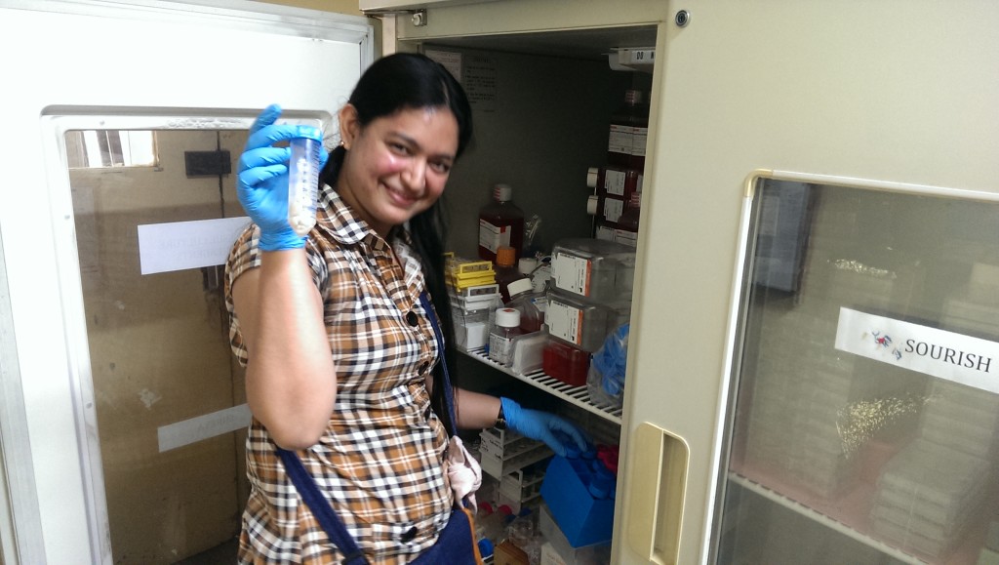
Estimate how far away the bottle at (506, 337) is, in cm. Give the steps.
Edge pixels: (512, 307), (497, 362)
True size ~ 10.0 cm
Apparent size = sqrt((512 - 497)**2 + (362 - 307)**2) = 57 px
Focal length ~ 740 px
Distance = focal length * true size / apparent size = 740 * 10.0 / 57 = 129.8 cm
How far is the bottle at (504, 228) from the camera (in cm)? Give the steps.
Edge pixels: (496, 184), (495, 260)
True size ~ 16.0 cm
Apparent size = sqrt((496 - 495)**2 + (260 - 184)**2) = 76 px
Distance = focal length * true size / apparent size = 740 * 16.0 / 76 = 155.8 cm
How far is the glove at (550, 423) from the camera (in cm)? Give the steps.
Edge pixels: (500, 406), (588, 451)
True size ~ 16.6 cm
Apparent size = sqrt((588 - 500)**2 + (451 - 406)**2) = 99 px
Distance = focal length * true size / apparent size = 740 * 16.6 / 99 = 124.1 cm
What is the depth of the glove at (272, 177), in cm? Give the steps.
Edge pixels: (291, 124), (260, 250)
True size ~ 13.8 cm
Apparent size = sqrt((291 - 260)**2 + (250 - 124)**2) = 130 px
Distance = focal length * true size / apparent size = 740 * 13.8 / 130 = 78.6 cm
